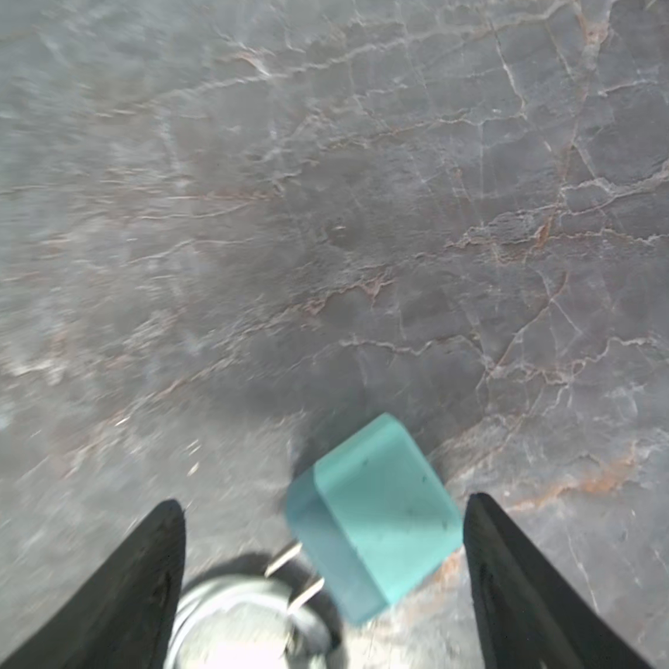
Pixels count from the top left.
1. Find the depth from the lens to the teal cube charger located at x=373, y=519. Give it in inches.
4.7 in.
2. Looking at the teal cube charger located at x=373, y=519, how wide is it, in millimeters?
46 mm.
